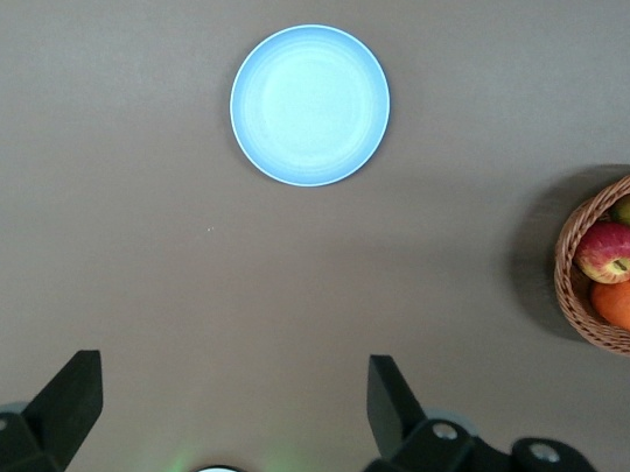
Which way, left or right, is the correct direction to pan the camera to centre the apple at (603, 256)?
right
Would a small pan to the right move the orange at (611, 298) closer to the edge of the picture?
no
